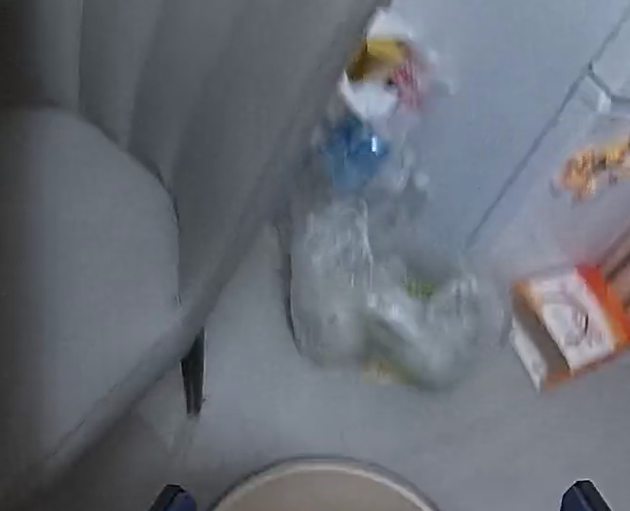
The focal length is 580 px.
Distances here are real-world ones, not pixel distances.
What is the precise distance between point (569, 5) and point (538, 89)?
0.147 m

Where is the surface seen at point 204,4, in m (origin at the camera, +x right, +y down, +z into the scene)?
(-0.101, -0.224, 0.478)

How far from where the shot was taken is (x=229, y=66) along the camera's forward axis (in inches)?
17.80

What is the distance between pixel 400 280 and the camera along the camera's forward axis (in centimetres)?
94.3

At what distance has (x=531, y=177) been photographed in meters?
0.878

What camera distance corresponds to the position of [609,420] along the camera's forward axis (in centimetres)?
110.6

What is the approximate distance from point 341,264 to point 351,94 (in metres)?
0.274

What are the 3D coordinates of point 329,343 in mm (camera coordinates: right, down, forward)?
(23, 144, 957)

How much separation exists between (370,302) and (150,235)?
1.471 feet

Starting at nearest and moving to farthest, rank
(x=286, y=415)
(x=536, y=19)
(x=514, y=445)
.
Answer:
(x=536, y=19) < (x=286, y=415) < (x=514, y=445)

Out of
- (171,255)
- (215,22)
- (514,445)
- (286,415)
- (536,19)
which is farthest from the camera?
(514,445)

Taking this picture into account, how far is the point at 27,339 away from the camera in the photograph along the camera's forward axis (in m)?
0.435

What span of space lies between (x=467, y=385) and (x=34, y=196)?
0.837 m

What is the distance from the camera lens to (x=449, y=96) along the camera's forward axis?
1014mm

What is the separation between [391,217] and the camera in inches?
41.67

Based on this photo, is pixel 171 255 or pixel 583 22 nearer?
pixel 171 255

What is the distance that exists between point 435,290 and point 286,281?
1.030ft

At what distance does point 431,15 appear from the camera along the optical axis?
1.020 metres

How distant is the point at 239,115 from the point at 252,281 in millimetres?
674

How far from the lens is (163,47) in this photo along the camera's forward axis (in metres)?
0.528

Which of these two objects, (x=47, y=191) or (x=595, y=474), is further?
(x=595, y=474)

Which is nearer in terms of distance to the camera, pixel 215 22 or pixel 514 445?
pixel 215 22

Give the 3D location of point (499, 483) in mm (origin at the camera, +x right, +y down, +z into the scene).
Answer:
(328, 403, 946)
